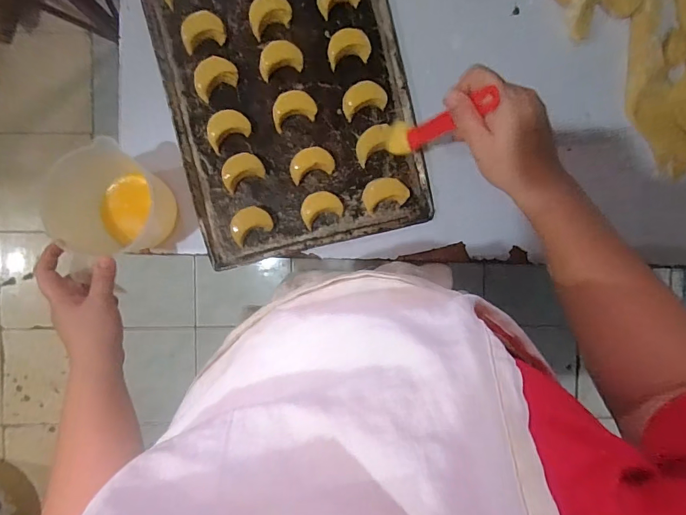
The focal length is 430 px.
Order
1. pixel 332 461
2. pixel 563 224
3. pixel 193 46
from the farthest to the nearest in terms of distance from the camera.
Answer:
pixel 193 46 > pixel 563 224 > pixel 332 461

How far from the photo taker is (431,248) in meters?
0.64

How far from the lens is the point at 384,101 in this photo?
1.974 feet

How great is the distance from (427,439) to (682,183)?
2.279ft

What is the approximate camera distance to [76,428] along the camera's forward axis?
15.77 inches

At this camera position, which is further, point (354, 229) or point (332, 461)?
point (354, 229)

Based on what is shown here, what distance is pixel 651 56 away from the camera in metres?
0.62

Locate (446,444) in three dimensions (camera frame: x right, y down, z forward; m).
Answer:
(0.044, 0.080, 0.184)

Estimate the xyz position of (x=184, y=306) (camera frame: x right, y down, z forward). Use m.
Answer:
(-0.501, 0.155, 1.356)

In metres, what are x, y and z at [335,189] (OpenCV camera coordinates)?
(-0.011, -0.099, 0.625)

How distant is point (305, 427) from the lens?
0.678 ft

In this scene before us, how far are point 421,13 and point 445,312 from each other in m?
0.52

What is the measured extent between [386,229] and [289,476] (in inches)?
18.48

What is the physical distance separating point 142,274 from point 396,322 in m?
1.20

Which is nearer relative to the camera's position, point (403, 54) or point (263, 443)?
point (263, 443)

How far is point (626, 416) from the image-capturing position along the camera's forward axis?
366 millimetres

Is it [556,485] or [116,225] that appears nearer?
[556,485]

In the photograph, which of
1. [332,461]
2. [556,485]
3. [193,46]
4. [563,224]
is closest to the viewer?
[556,485]

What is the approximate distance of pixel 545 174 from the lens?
1.253ft

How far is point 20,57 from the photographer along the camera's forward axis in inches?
53.20

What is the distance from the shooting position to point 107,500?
0.19 m

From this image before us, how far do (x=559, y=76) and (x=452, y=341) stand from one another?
1.918 feet

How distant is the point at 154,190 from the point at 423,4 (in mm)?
463
